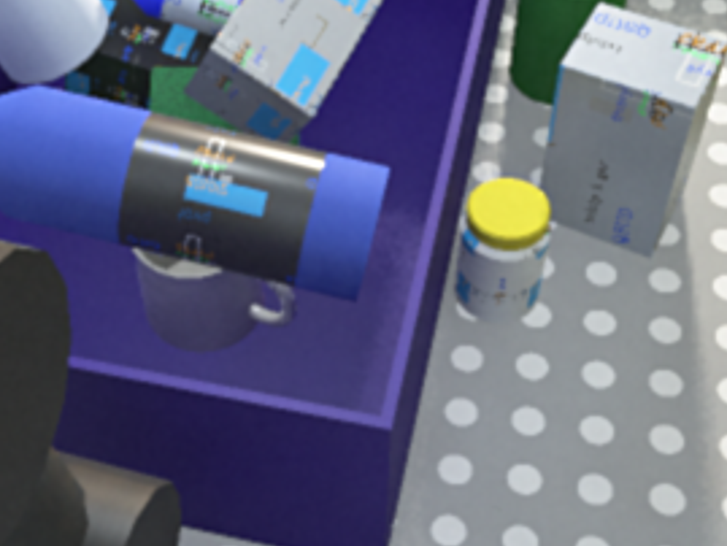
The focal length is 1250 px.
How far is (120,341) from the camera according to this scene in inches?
35.01

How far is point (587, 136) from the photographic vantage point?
885 millimetres

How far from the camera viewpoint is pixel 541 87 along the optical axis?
1033 millimetres

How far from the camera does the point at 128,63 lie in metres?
0.940

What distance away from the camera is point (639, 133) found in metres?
0.862

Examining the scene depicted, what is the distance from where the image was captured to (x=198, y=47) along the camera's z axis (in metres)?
0.961

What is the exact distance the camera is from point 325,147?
1011 mm

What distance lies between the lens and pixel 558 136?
899mm
